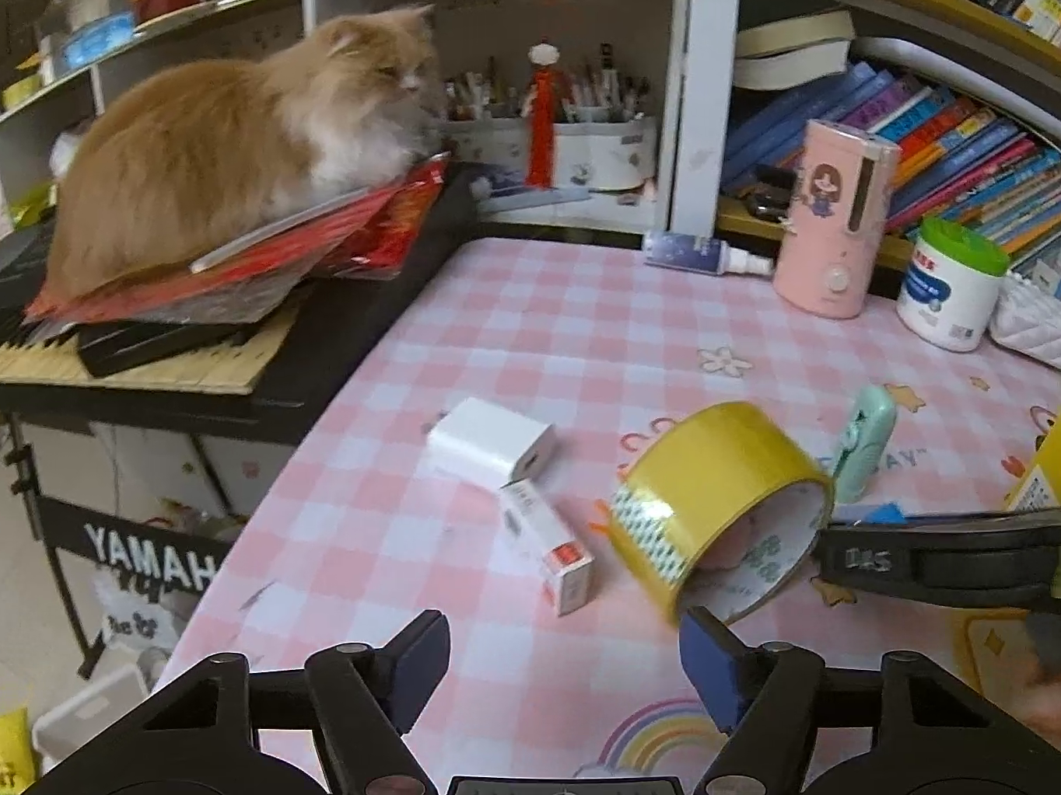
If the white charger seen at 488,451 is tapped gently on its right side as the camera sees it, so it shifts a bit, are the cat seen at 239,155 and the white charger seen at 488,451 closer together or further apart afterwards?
Closer together.
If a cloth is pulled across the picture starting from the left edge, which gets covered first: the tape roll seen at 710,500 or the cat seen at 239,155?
The cat.
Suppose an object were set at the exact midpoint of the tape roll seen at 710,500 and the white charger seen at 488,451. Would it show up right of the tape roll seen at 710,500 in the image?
No.
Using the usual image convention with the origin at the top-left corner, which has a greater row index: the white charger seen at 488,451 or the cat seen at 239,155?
The white charger.
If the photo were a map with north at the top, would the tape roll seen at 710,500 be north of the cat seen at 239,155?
No.
